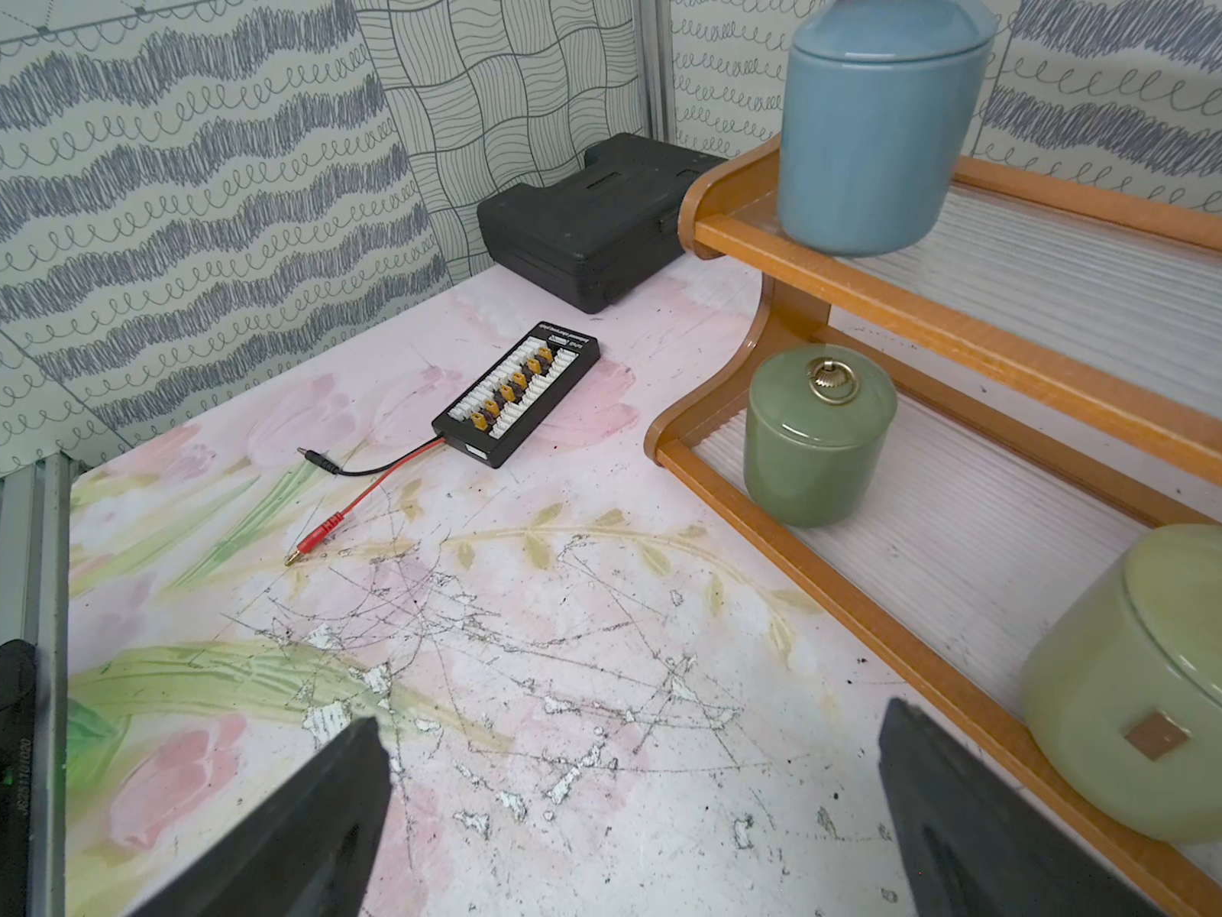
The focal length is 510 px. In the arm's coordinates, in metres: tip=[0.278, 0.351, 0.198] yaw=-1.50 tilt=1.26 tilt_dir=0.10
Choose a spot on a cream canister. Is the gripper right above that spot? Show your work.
Cream canister: pixel (1204, 683)
Where the gripper would land: (668, 894)
Offset right in the picture: about 0.170 m
Offset up in the picture: about 0.034 m
Picture right, in the arm's axes = (cos(yaw), sin(yaw)) = (cos(-1.50), sin(-1.50)) = (0.071, -0.997)
Picture up, in the arm's axes = (-sin(yaw), cos(yaw)) = (0.997, 0.071)
Move = offset right * picture right + offset up * picture up = 0.170 * (0.071, -0.997) + 0.034 * (0.997, 0.071) = (0.046, -0.167) m
New position = tip + move = (0.278, 0.351) + (0.046, -0.167) = (0.324, 0.184) m
Length of the move = sqrt(0.046^2 + (-0.167)^2) = 0.173 m
Lined up (within 0.02 m)? 0.173 >= 0.02, so no
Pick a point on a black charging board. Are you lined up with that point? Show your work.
Black charging board: pixel (519, 391)
Where the gripper would land: (668, 894)
Offset right in the picture: about -0.108 m
Offset up in the picture: about 0.298 m
Picture right, in the arm's axes = (cos(yaw), sin(yaw)) = (cos(-1.50), sin(-1.50)) = (0.071, -0.997)
Picture up, in the arm's axes = (-sin(yaw), cos(yaw)) = (0.997, 0.071)
Move = offset right * picture right + offset up * picture up = -0.108 * (0.071, -0.997) + 0.298 * (0.997, 0.071) = (0.289, 0.129) m
New position = tip + move = (0.278, 0.351) + (0.289, 0.129) = (0.567, 0.480) m
Length of the move = sqrt(0.289^2 + 0.129^2) = 0.316 m
Lined up (within 0.02 m)? 0.316 >= 0.02, so no
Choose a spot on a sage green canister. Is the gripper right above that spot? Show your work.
Sage green canister: pixel (816, 437)
Where the gripper would land: (668, 894)
Offset right in the picture: about 0.084 m
Offset up in the picture: about 0.153 m
Picture right, in the arm's axes = (cos(yaw), sin(yaw)) = (cos(-1.50), sin(-1.50)) = (0.071, -0.997)
Picture up, in the arm's axes = (-sin(yaw), cos(yaw)) = (0.997, 0.071)
Move = offset right * picture right + offset up * picture up = 0.084 * (0.071, -0.997) + 0.153 * (0.997, 0.071) = (0.159, -0.073) m
New position = tip + move = (0.278, 0.351) + (0.159, -0.073) = (0.437, 0.278) m
Length of the move = sqrt(0.159^2 + (-0.073)^2) = 0.175 m
Lined up (within 0.02 m)? 0.175 >= 0.02, so no
